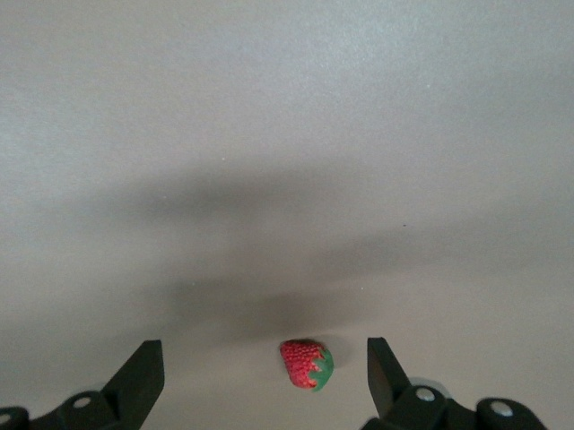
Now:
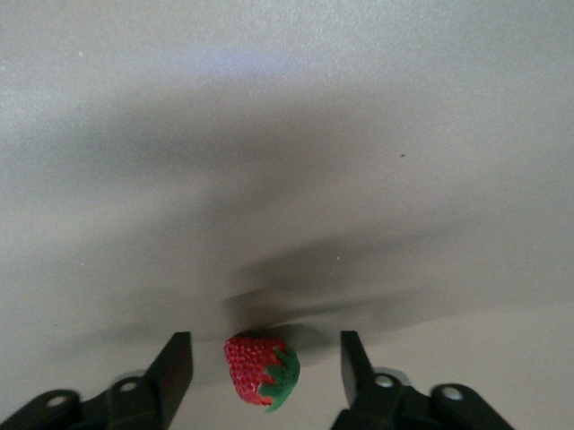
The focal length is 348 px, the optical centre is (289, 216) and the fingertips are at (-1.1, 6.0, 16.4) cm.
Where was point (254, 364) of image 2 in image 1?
[304, 358]
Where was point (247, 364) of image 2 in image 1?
[299, 358]
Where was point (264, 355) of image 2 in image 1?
[310, 352]
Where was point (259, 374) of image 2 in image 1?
[307, 365]
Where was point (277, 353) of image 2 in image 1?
[320, 351]
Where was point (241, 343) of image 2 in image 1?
[294, 345]
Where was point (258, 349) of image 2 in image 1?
[307, 349]
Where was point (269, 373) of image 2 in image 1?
[314, 364]
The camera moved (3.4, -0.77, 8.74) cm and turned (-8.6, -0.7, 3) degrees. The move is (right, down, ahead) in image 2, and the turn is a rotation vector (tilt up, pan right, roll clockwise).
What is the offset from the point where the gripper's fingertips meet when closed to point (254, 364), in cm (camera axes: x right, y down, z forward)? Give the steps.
Same point in image 1: (304, 358)
Lens distortion: small
Without the rotation = (304, 358) rotated by (8.6, 0.7, -3) degrees = (313, 299)
Parallax in y = 299 - 364 = -65 px
Pixels from centre = 299 - 216 = 83 px
Depth = (focal length × move down - pixels from centre × move ahead) / parallax = (348 × (-0.77) - 83 × 8.74) / (-65) = (-267.96 - 725.42) / (-65) = -993.38 / (-65) = 15.3 cm
Right of the camera = (x - centre x) × depth / focal length = (254 - 289) × 15.3 / 348 = -1.5 cm
Down from the camera = (y - centre y) × depth / focal length = (364 - 216) × 15.3 / 348 = 6.5 cm
Offset = (right, down, depth) - fingertips = (-1.5, 6.5, 15.3) - (-1.1, 6.0, 16.4) = (-0.4, 0.5, -1.1) cm
Would closing now pinch that exact spot? yes
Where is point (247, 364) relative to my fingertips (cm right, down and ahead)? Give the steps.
Same point in image 1: (299, 358)
Lens distortion: small
Without the rotation = (299, 358) rotated by (8.6, 0.7, -3) degrees = (308, 299)
Parallax in y = 299 - 364 = -65 px
Pixels from centre = 299 - 216 = 83 px
Depth = (focal length × move down - pixels from centre × move ahead) / parallax = (348 × (-0.77) - 83 × 8.74) / (-65) = (-267.96 - 725.42) / (-65) = -993.38 / (-65) = 15.3 cm
Right of the camera = (x - centre x) × depth / focal length = (247 - 289) × 15.3 / 348 = -1.8 cm
Down from the camera = (y - centre y) × depth / focal length = (364 - 216) × 15.3 / 348 = 6.5 cm
Offset = (right, down, depth) - fingertips = (-1.8, 6.5, 15.3) - (-1.1, 6.0, 16.4) = (-0.7, 0.5, -1.1) cm
Would closing now pinch that exact spot? yes
